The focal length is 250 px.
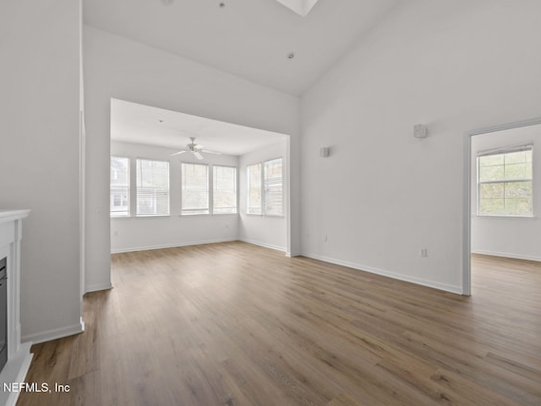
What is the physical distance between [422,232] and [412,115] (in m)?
1.74

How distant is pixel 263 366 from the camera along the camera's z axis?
5.88 feet

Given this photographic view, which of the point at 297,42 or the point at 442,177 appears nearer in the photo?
the point at 442,177

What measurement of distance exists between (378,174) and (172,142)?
15.7 ft

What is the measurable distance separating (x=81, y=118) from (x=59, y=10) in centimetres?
89

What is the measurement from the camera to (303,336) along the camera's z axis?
220cm

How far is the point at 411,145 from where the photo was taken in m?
3.74

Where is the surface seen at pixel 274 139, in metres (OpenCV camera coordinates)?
(0.09, -1.53, 5.99)

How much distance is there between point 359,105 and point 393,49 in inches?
35.7

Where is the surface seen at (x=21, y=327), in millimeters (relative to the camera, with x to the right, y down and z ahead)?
(-2023, 1012, 2008)

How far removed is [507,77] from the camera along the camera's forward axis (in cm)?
290

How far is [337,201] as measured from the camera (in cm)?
480

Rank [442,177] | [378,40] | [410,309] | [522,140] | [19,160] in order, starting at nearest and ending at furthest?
[19,160], [410,309], [442,177], [378,40], [522,140]

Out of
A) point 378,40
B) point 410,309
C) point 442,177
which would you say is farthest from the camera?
point 378,40

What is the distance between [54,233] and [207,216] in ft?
17.2

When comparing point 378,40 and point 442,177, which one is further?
point 378,40

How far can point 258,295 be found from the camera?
3198 millimetres

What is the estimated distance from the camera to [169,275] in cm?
410

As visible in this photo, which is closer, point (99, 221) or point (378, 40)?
point (99, 221)

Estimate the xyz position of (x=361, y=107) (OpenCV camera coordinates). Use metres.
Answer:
(1.60, -1.67, 4.37)

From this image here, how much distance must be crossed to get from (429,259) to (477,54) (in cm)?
270

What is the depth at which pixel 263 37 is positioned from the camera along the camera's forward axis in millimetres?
4011

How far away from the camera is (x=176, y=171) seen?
6.86m
